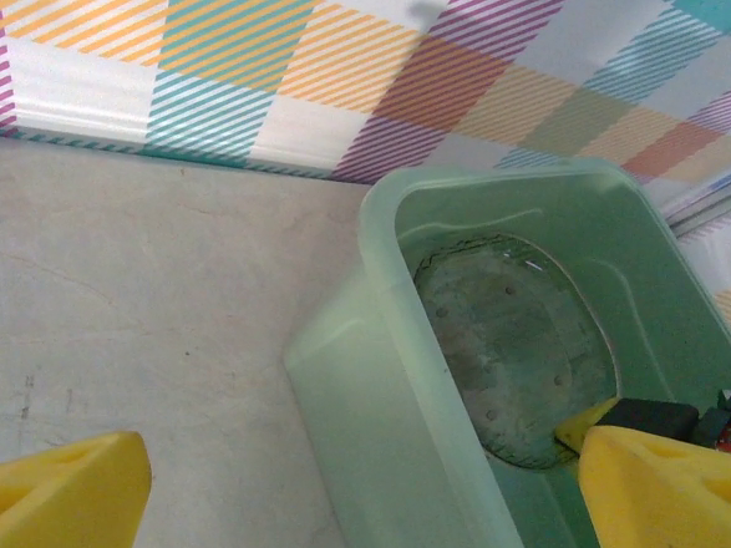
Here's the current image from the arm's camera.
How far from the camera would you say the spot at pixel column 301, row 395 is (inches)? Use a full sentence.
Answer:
Looking through the camera, the spot at pixel column 301, row 395 is about 13.7 in away.
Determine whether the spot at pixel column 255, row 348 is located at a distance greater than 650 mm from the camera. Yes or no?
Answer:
No.
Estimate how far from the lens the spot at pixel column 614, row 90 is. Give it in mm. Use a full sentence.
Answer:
In this image, the depth of the spot at pixel column 614, row 90 is roughly 461 mm.
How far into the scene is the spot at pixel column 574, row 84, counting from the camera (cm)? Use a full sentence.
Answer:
The spot at pixel column 574, row 84 sits 44.1 cm from the camera.
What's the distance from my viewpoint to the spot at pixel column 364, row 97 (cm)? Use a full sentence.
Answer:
The estimated depth of the spot at pixel column 364, row 97 from the camera is 40.4 cm.
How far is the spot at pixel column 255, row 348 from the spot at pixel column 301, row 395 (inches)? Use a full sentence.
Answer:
The distance separating the spot at pixel column 255, row 348 and the spot at pixel column 301, row 395 is roughly 2.0 in.
